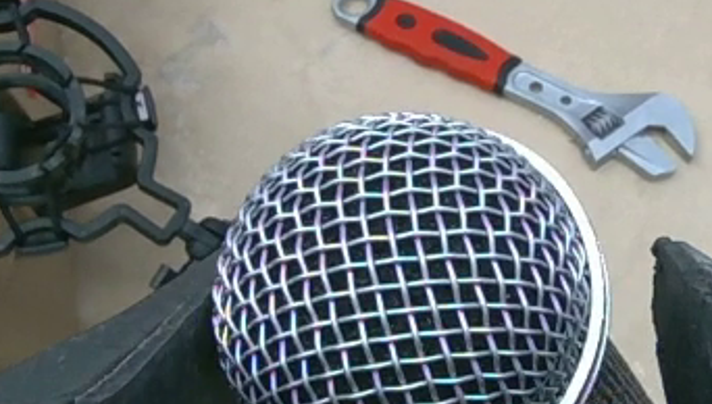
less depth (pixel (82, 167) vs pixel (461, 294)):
pixel (461, 294)
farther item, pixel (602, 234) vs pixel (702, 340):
pixel (602, 234)
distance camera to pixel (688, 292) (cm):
12
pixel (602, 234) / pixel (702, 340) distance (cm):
43
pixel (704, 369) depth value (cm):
11
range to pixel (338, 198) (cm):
12
